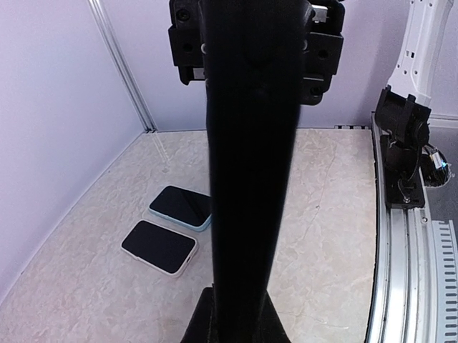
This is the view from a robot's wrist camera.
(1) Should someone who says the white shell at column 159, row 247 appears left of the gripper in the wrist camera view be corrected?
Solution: no
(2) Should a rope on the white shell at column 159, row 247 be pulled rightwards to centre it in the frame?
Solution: yes
